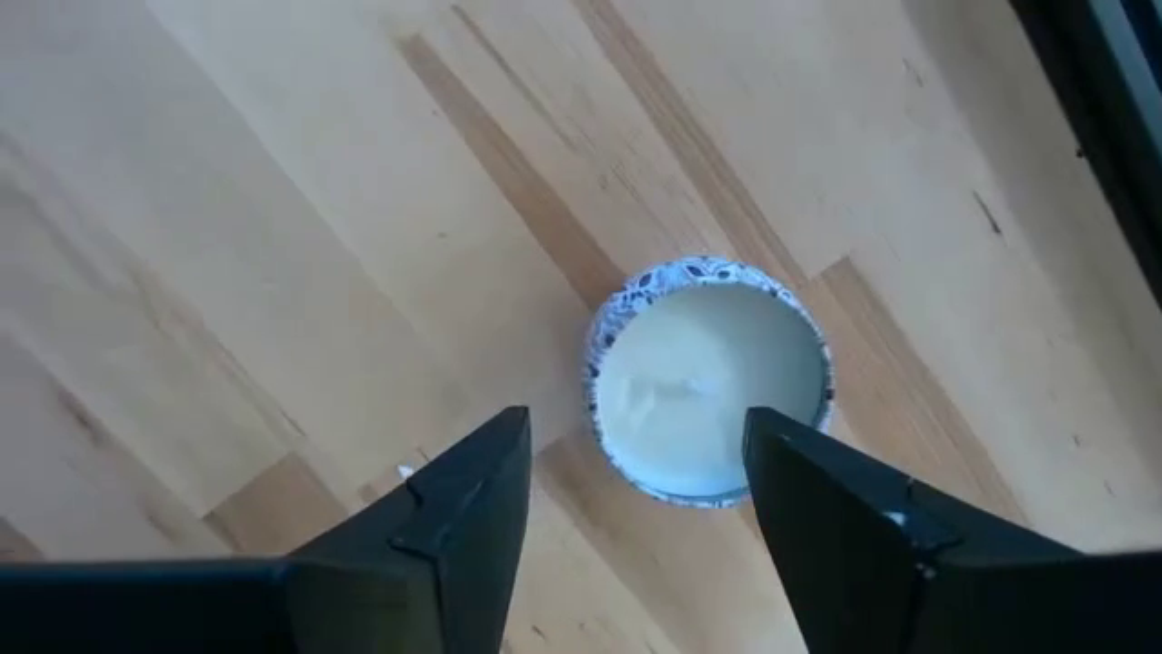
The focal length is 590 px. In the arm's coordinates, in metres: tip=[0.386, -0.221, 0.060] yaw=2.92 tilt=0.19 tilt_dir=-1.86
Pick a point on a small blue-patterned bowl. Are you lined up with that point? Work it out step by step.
Small blue-patterned bowl: pixel (705, 376)
Where the gripper would land: (633, 376)
Error right in the picture ≈ 0.019 m
Error up in the picture ≈ -0.001 m
Picture right, in the arm's axes = (cos(yaw), sin(yaw)) = (cos(2.92), sin(2.92)) = (-0.976, 0.220)
Picture up, in the arm's axes = (-sin(yaw), cos(yaw)) = (-0.220, -0.976)
Move = error right × picture right + error up × picture up = 0.019 × (-0.976, 0.220) + (-0.001) × (-0.220, -0.976) = (-0.018, 0.005) m
Goal = tip + move = (0.386, -0.221) + (-0.018, 0.005) = (0.368, -0.216) m
Distance to move = √((-0.018)² + 0.005²) = 0.019 m
Lined up (within 0.02 m)? 0.019 < 0.02, so yes
